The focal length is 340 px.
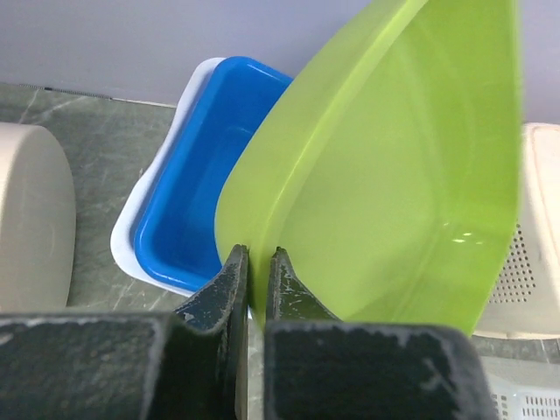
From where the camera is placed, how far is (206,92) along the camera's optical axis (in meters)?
0.43

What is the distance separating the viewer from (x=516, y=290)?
539 mm

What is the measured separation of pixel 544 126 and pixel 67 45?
0.75 meters

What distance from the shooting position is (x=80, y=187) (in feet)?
1.68

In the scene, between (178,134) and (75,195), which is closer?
(178,134)

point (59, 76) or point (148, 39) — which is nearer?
point (148, 39)

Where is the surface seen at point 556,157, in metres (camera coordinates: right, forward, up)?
(0.457, 0.558, 0.091)

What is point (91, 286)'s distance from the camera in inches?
3.68

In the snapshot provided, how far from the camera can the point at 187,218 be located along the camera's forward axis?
19.31 inches

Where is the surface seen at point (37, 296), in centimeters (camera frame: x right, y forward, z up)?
(-23.5, 33.0, -8.2)

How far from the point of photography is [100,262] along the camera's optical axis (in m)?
0.49

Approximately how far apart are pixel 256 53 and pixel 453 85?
30.4 centimetres

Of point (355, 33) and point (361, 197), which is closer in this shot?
point (355, 33)

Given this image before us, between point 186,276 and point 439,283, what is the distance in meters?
0.25

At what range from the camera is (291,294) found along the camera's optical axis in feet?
0.31

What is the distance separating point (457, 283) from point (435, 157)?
0.12m

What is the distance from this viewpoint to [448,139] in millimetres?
316
